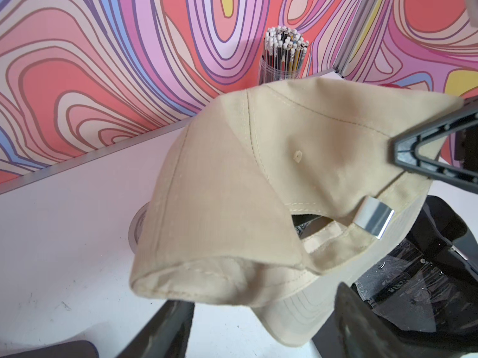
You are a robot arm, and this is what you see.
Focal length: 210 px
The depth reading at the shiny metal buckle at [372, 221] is 6 inches.
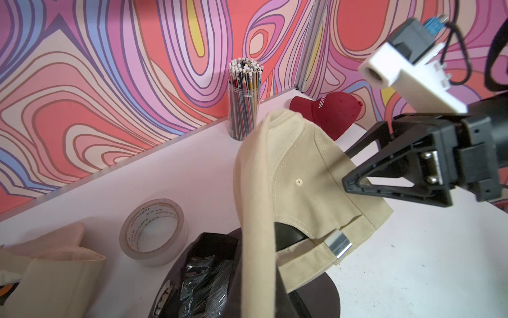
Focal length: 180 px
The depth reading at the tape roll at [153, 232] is 13 inches.
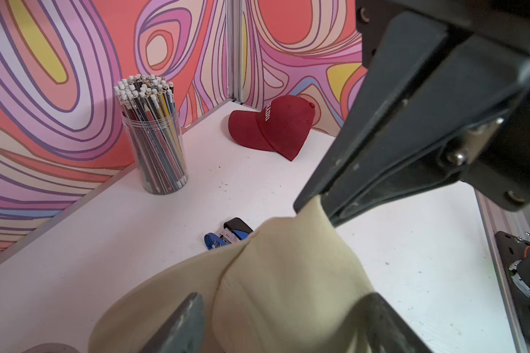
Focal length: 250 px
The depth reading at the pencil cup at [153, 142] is 16 inches.
